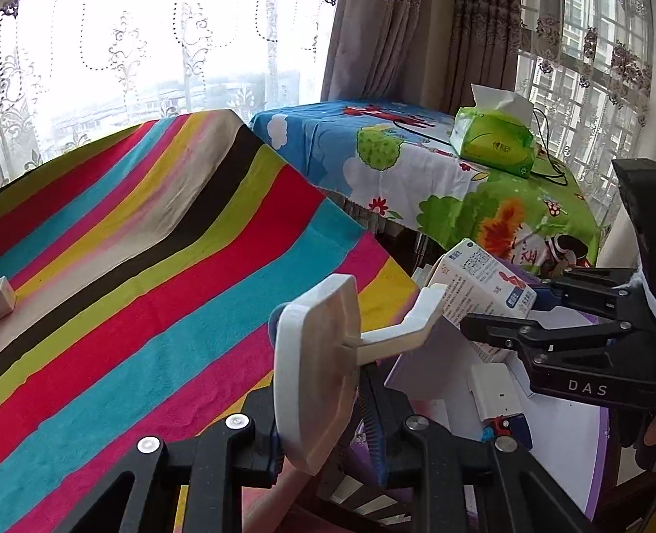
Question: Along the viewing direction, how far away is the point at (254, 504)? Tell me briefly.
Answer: 14.5 centimeters or so.

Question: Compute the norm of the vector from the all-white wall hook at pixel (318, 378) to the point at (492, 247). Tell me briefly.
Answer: Best guess: 41.6 centimeters.

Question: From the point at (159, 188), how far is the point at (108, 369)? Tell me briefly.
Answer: Around 29.0 centimeters, point to point.

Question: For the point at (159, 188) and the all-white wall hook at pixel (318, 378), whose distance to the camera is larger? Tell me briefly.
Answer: It would be the point at (159, 188).

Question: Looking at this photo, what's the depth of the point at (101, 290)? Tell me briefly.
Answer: The depth is 28.7 centimeters.

